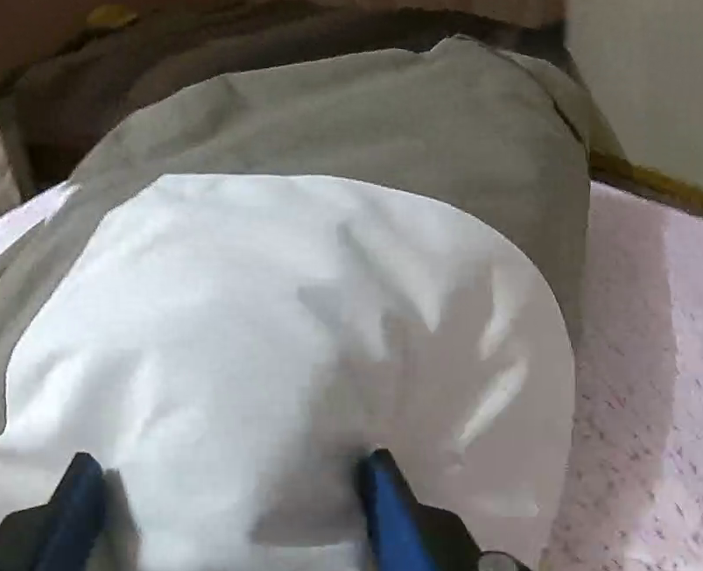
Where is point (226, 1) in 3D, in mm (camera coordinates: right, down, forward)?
(-718, -1865, 3097)

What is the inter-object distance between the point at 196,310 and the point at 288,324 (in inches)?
0.94

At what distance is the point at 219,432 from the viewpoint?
0.350 ft

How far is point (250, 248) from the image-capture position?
0.156 meters

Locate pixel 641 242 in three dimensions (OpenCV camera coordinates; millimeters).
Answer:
(217, -34, 358)

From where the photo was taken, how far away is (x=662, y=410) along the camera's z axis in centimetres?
22.4

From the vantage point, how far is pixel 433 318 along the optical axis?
0.154 m

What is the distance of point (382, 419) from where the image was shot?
129 mm

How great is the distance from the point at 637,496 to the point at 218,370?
174 mm

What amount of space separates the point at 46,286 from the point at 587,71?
2.537 meters

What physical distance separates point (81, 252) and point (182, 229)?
40 mm

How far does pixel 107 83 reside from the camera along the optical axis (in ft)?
5.485

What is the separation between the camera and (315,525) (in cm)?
10.3

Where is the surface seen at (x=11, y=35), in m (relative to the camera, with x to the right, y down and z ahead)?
(-1.456, -1.185, 1.891)

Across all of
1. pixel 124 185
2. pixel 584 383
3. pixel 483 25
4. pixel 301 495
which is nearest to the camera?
pixel 301 495

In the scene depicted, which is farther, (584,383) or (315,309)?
(584,383)

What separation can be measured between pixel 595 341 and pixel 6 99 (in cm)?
235.8

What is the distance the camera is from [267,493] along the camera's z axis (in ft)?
0.326

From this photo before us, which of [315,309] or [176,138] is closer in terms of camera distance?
[315,309]

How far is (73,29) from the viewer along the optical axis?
7.172 feet

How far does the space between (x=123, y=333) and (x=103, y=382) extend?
1.5cm

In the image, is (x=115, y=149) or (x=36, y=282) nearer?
(x=36, y=282)

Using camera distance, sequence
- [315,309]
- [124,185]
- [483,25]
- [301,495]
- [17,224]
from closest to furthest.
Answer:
[301,495], [315,309], [124,185], [17,224], [483,25]
